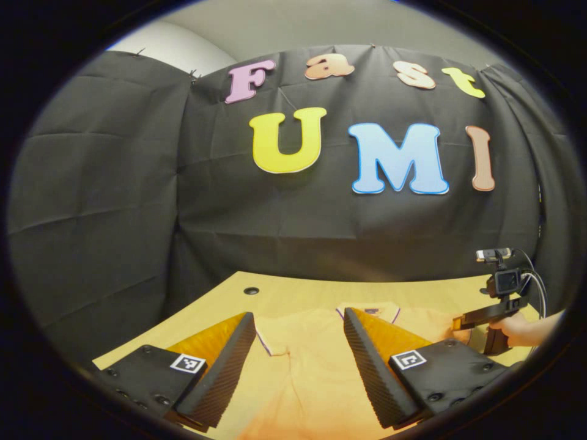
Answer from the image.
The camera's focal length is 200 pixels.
Find the distance between the black cloth wall seen at column 273, row 201 and the camera.

~790 mm

Find the distance between the collar and the camera.

~483 mm

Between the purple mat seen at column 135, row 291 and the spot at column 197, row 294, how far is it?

not in this picture

